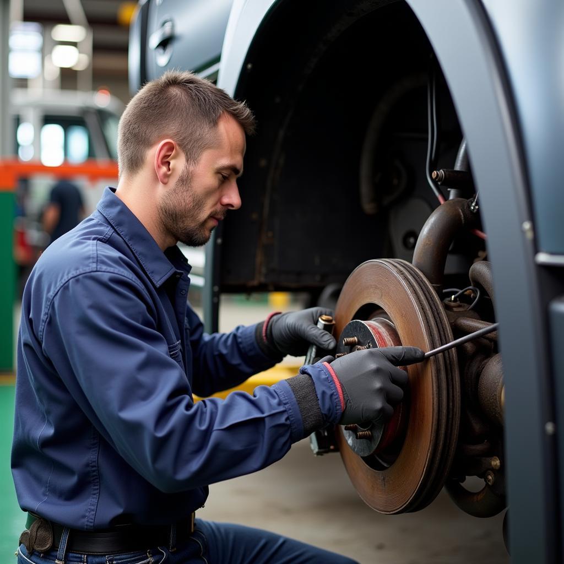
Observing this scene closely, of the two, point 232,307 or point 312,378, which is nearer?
point 312,378

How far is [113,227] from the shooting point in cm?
127

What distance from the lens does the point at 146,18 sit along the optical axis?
2422mm

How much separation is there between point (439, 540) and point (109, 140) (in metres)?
8.25

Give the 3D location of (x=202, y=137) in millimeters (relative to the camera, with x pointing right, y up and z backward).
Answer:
(-146, 266, -1280)

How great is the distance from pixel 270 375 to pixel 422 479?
1149mm

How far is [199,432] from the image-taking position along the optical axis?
105cm

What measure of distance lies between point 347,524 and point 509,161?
1594 mm

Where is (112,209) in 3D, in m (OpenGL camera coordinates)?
(-0.32, 0.14, -1.29)

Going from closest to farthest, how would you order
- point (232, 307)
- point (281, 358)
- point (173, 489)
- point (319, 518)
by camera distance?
point (173, 489), point (281, 358), point (319, 518), point (232, 307)

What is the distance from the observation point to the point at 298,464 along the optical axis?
2.75 meters

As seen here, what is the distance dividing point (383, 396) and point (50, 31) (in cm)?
1526

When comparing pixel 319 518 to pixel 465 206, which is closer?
pixel 465 206

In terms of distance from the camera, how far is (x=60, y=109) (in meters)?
9.24

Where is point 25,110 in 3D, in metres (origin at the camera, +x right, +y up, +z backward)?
(-3.39, 2.26, -9.15)

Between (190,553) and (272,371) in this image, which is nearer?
(190,553)

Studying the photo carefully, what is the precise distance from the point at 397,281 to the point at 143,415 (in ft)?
1.68

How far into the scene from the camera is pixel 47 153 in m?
9.55

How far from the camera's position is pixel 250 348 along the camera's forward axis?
1.72 m

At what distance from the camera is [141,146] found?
1.32m

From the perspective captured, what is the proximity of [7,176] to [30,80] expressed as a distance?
14723 mm

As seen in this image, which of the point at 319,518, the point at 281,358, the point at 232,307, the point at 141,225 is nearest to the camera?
the point at 141,225

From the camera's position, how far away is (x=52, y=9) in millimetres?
13508
